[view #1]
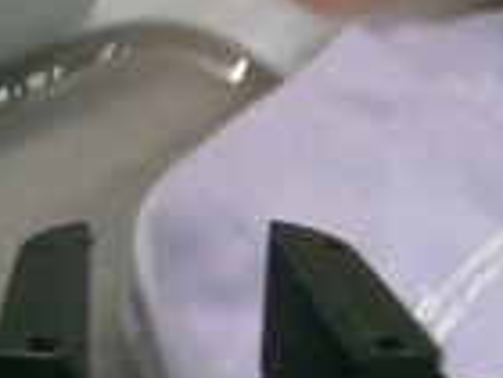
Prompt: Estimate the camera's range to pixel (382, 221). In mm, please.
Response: 191 mm

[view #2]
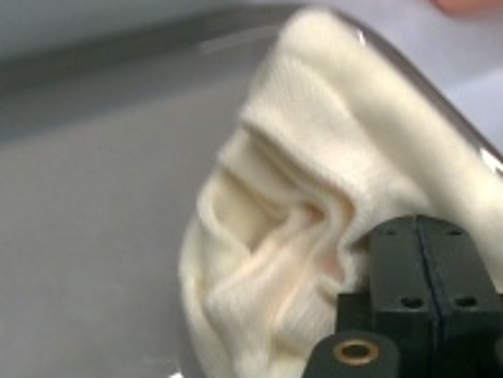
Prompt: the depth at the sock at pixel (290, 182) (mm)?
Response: 95 mm

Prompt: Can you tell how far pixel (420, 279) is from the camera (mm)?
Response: 67 mm

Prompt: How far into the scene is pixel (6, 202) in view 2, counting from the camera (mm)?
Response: 133 mm

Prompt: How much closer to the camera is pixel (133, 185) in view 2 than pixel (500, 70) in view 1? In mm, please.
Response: 107 mm

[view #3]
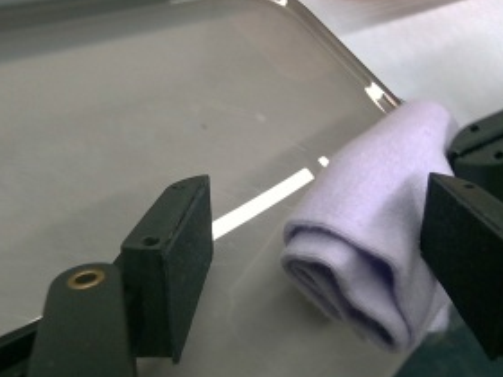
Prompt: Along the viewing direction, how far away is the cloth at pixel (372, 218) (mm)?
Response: 90 mm

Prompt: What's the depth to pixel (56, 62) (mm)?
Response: 143 mm

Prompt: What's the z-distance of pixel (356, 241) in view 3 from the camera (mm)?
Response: 88 mm

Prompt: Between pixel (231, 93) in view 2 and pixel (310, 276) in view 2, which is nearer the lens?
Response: Pixel (310, 276) in view 2

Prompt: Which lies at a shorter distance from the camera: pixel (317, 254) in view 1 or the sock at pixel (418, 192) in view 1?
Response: Pixel (317, 254) in view 1

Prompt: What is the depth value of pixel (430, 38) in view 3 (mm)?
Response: 235 mm

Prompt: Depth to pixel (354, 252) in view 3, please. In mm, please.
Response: 89 mm

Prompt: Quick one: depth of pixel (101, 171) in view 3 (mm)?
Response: 126 mm

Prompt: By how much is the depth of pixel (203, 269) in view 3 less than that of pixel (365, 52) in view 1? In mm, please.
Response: 128 mm

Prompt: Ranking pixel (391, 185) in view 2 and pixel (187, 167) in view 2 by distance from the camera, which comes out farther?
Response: Pixel (187, 167) in view 2

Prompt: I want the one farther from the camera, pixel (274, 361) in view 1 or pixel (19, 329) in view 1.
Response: Pixel (274, 361) in view 1

